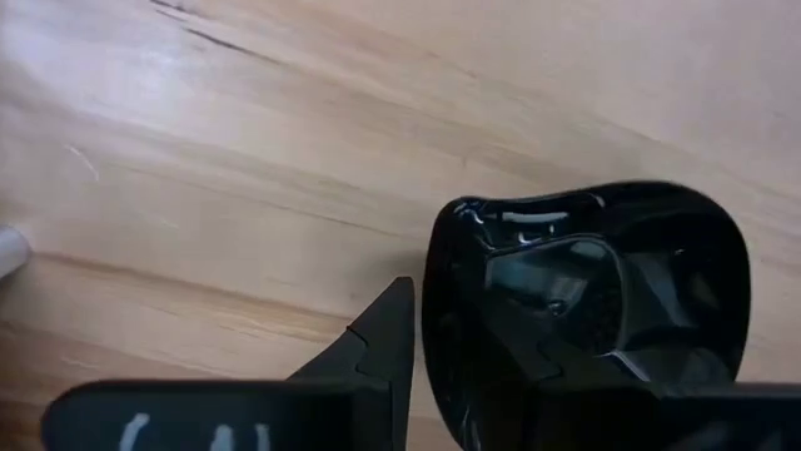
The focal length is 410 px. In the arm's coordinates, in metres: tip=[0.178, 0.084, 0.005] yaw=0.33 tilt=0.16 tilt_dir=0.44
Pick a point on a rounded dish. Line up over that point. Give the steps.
Rounded dish: at (588, 295)
Where the gripper would land: (437, 294)
Error right in the image ~ 0.046 m
Error up in the image ~ -0.004 m
Image right, in the arm's axes = (cos(yaw), sin(yaw)) = (cos(0.33), sin(0.33)) = (0.946, 0.324)
Image up, in the arm's axes = (-sin(yaw), cos(yaw)) = (-0.324, 0.946)
Move = error right * image right + error up * image up = 0.046 * (0.946, 0.324) + (-0.004) * (-0.324, 0.946) = (0.045, 0.011) m
Target = tip + move = (0.178, 0.084) + (0.045, 0.011) = (0.223, 0.095) m
Distance to move = sqrt(0.045**2 + 0.011**2) = 0.046 m
Lined up to begin with (within 0.02 m)? 0.046 >= 0.02, so no
